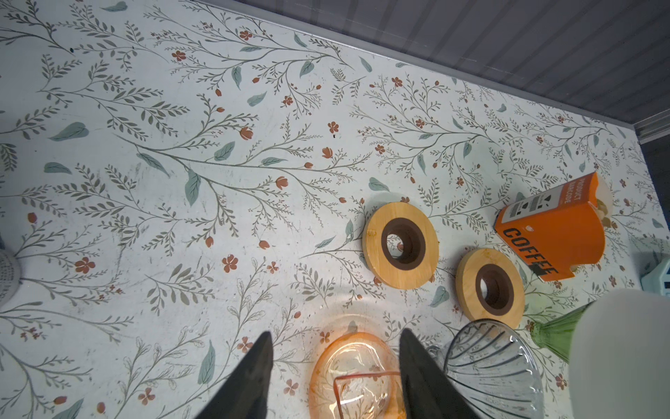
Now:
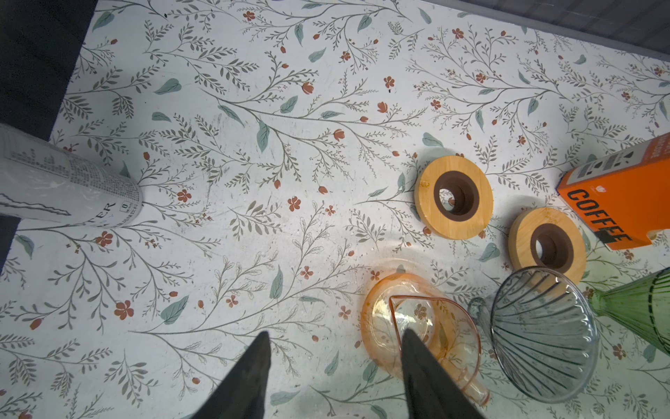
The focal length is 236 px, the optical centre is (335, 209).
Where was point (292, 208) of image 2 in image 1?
[227, 269]
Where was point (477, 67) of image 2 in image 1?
[416, 114]
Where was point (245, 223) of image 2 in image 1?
[168, 292]
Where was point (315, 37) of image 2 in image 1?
[255, 80]
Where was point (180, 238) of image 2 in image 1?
[75, 322]
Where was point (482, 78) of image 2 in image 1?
[421, 123]
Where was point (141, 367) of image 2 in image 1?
out of view
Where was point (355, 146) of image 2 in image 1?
[299, 194]
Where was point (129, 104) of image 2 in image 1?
[11, 154]
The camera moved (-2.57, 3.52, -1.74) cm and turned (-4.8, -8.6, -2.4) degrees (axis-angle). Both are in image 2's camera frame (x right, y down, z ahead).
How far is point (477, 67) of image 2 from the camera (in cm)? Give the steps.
Same point in image 1: (416, 114)
Lens distortion: small, but non-square pixels can throw off triangulation
Estimated depth ≈ 36.1 cm
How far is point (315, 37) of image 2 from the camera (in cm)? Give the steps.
Same point in image 1: (255, 80)
Lens distortion: small, but non-square pixels can throw off triangulation
Estimated depth ≈ 33.5 cm
